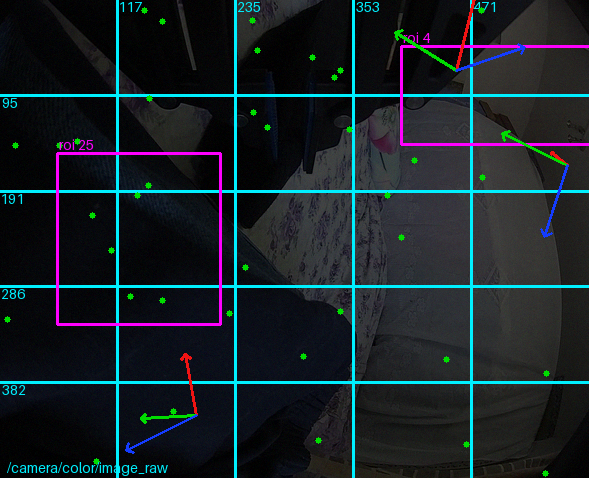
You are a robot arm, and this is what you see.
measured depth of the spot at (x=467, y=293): 66.3 centimeters
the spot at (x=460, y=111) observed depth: 106.2 centimeters
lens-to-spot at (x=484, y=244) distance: 75.5 centimeters
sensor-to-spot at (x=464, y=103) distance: 129.0 centimeters
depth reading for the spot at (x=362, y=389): 60.5 centimeters
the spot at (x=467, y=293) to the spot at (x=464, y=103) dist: 163.1 centimeters
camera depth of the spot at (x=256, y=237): 20.3 centimeters
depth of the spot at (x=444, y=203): 88.7 centimeters
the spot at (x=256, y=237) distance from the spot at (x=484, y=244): 101.0 centimeters
